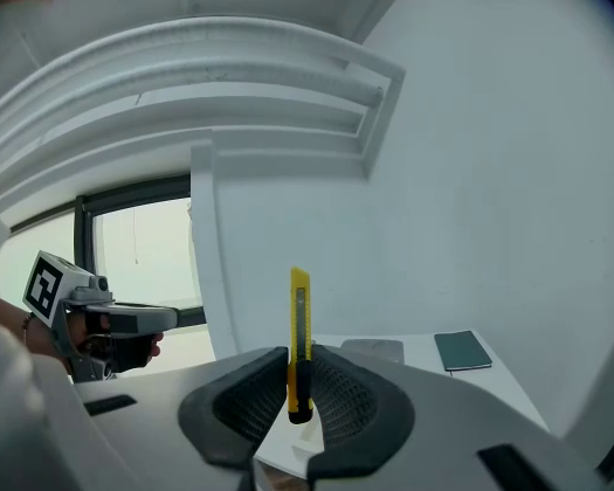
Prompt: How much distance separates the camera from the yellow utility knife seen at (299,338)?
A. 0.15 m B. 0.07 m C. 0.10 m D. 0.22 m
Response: C.

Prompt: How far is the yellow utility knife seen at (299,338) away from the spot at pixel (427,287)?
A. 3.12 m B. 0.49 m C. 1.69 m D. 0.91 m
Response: D.

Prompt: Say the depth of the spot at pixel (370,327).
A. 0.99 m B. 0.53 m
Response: A.

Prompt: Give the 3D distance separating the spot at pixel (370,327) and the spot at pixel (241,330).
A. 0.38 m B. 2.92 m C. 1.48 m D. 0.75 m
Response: D.

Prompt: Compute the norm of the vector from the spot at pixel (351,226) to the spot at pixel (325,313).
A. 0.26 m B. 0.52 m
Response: B.

